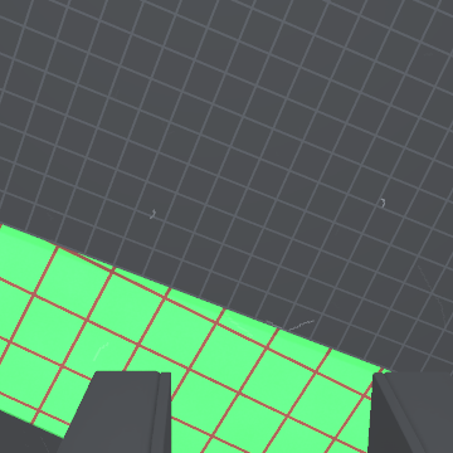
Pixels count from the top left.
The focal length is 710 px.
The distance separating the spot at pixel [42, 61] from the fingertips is 13.8 cm.
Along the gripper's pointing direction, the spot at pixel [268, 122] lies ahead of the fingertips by 11.6 cm.
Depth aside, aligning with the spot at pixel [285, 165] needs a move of 1.4 cm to the right and 2.0 cm up.
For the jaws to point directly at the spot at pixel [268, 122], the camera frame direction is up.
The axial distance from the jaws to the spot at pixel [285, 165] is 11.7 cm.
